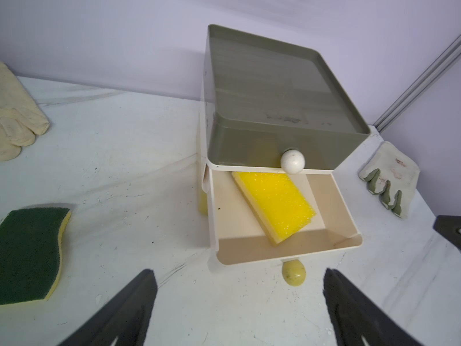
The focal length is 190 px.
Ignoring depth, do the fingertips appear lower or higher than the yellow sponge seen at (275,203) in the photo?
Lower
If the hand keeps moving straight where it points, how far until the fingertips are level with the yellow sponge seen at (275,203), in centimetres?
15.5 centimetres
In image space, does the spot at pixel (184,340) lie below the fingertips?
Yes
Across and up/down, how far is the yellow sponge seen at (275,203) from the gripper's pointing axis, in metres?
Right: 0.045 metres; down: 0.069 metres
